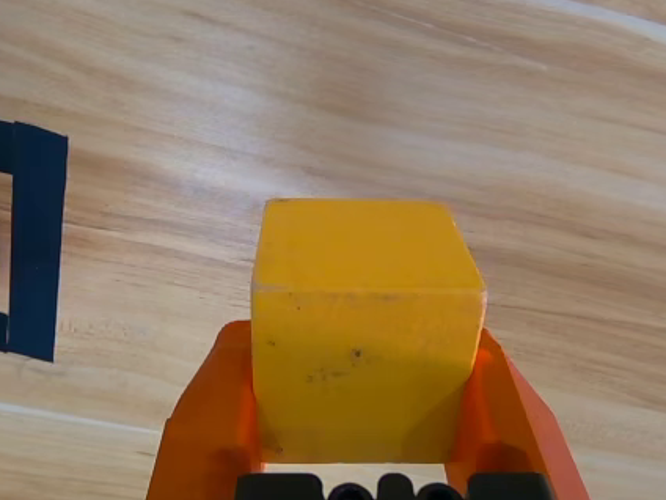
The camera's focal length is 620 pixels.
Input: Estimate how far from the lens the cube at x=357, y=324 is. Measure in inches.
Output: 4.3in
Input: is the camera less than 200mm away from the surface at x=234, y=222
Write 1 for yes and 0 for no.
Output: 0
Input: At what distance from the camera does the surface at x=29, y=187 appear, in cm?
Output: 24.0cm
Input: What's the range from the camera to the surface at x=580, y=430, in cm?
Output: 29.5cm
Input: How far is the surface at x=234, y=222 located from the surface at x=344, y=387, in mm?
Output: 145mm
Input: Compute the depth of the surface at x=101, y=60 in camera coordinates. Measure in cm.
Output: 22.5cm
